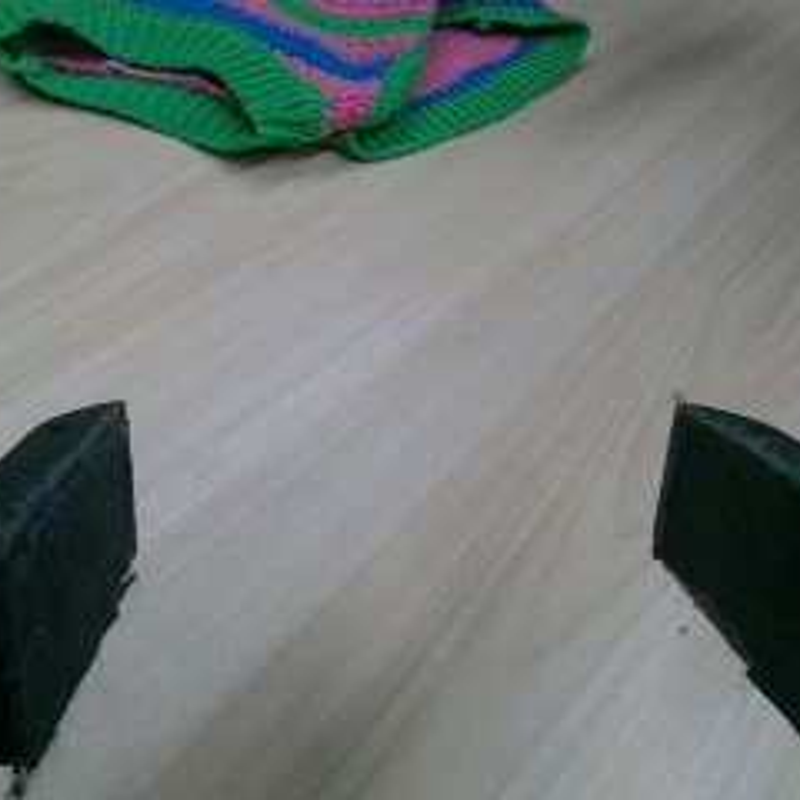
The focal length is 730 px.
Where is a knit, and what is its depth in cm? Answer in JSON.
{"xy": [361, 75], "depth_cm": 24.1}
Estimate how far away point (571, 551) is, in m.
0.164
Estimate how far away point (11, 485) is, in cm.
7.3
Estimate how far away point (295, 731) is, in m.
0.132
